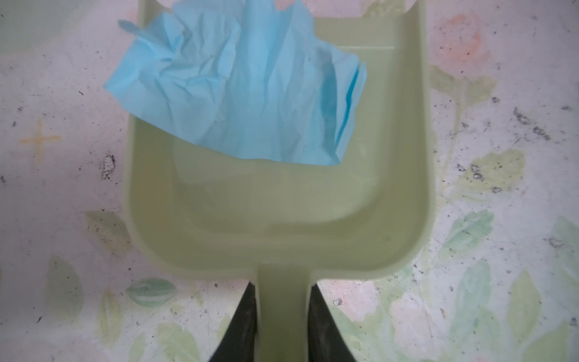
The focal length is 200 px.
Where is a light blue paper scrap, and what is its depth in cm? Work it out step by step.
Location: (228, 73)
Edges: (132, 43), (358, 101)
Apparent size = sqrt((358 - 132)^2 + (101 - 43)^2) = 233 px
True size: about 9.0 cm
Depth = focal length * true size / apparent size = 200 * 9.0 / 233 = 7.7 cm
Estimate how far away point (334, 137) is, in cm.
9.2
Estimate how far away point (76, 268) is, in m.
0.152
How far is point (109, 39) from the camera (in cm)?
16.4
